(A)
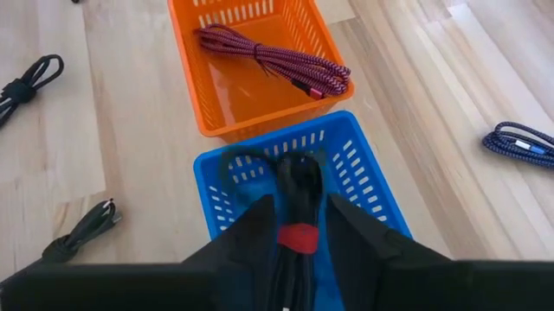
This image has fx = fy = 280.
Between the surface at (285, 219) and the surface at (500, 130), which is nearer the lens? surface at (285, 219)
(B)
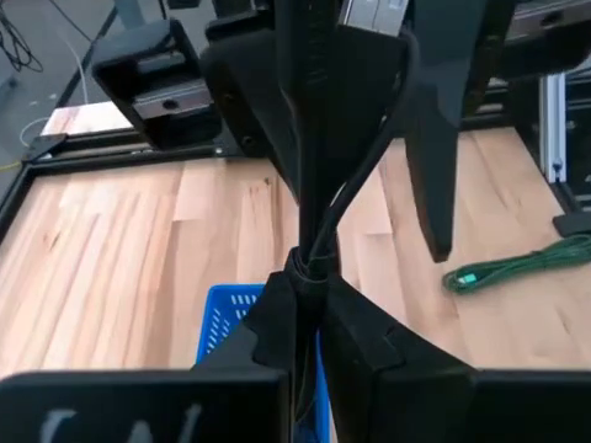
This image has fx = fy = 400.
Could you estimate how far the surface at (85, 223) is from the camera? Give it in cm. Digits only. 53.7
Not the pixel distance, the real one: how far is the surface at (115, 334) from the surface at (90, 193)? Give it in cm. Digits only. 24.5
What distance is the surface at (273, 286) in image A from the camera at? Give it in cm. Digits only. 19.3
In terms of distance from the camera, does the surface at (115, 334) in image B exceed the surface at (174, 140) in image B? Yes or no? Yes
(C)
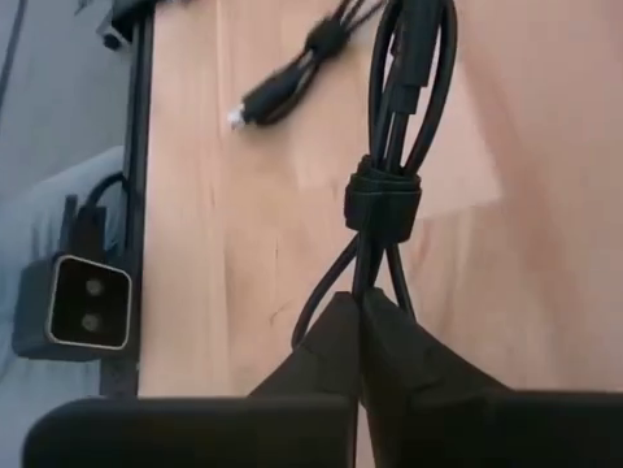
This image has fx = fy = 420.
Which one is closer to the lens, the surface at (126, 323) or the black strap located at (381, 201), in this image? black strap located at (381, 201)
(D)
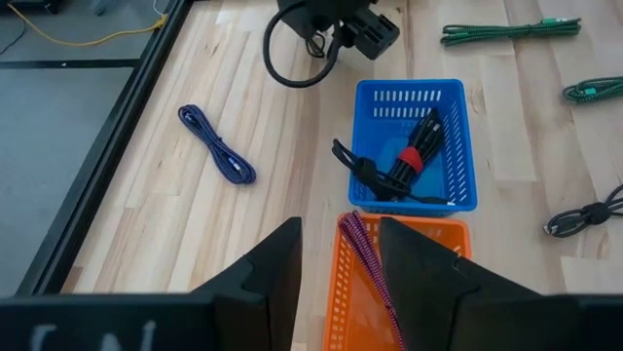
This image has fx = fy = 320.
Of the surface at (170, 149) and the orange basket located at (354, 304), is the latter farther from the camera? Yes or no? No
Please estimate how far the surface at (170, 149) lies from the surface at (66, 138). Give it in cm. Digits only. 174.8
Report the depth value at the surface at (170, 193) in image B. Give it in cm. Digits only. 55.7
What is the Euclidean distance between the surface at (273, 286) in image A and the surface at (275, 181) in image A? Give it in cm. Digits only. 7.6
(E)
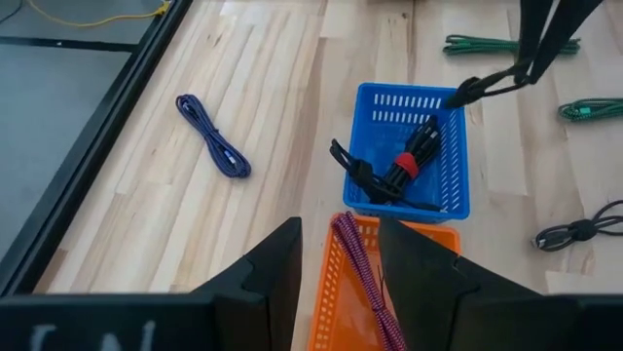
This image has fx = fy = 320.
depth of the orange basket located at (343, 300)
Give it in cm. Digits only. 30.5
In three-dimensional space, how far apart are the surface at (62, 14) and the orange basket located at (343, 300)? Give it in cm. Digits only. 283.2
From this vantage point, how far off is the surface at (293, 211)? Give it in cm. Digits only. 35.9
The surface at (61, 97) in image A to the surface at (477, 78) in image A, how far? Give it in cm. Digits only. 40.0
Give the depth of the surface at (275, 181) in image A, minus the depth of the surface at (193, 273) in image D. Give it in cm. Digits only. -12.3
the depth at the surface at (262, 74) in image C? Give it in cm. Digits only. 25.9
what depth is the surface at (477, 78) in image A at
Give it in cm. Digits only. 26.9
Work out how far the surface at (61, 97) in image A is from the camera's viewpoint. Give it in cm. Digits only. 26.4
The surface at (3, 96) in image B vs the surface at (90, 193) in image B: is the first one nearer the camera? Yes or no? No
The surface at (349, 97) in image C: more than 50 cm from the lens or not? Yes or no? No
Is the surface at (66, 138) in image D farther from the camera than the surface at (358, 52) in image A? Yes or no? Yes
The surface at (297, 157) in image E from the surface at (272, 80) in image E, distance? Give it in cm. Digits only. 13.6
